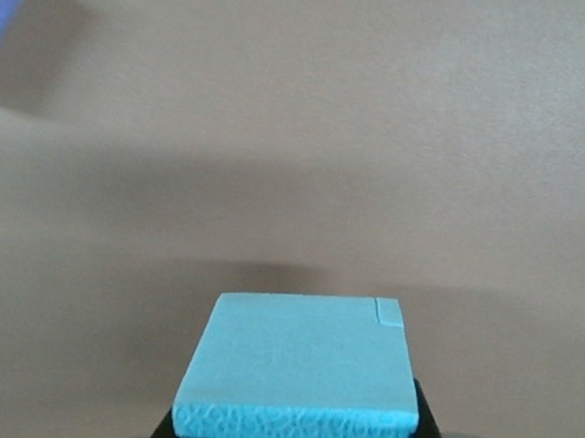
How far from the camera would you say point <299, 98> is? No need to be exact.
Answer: 24 cm.
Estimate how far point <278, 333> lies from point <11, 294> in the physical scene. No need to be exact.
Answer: 18 cm.
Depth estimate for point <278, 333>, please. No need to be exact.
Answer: 15 cm.
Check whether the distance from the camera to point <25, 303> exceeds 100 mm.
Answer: Yep.
